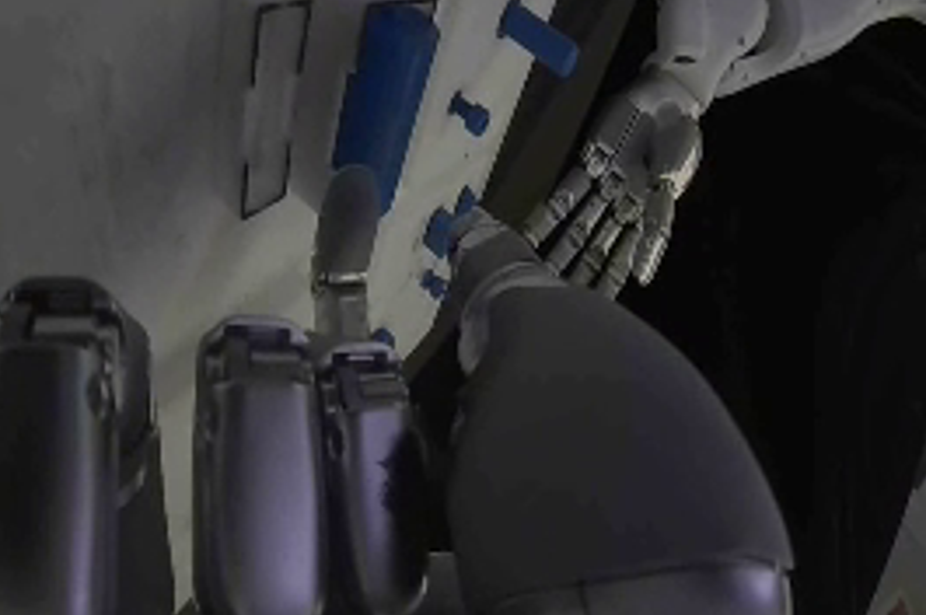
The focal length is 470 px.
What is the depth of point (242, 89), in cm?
11.5
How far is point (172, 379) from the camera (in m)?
0.159
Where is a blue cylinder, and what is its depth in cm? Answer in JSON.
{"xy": [400, 40], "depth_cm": 13.3}
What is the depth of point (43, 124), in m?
0.079
